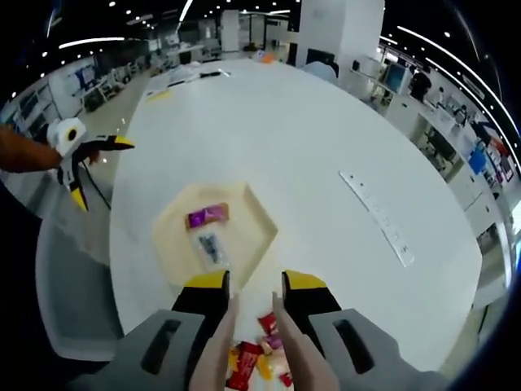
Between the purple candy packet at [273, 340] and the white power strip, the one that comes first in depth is the purple candy packet.
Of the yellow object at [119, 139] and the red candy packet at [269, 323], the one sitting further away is the yellow object.
